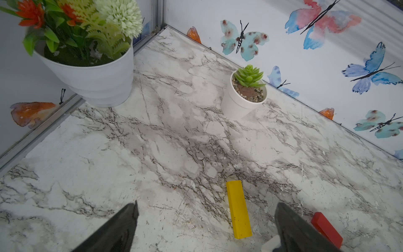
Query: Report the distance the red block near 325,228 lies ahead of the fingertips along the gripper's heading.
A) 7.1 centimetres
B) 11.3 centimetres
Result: B) 11.3 centimetres
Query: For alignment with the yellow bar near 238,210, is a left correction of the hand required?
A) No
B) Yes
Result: A) No
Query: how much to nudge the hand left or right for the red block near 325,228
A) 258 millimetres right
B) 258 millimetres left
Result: A) 258 millimetres right
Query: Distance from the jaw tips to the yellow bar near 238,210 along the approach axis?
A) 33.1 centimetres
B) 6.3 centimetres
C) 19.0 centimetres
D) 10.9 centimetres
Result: D) 10.9 centimetres
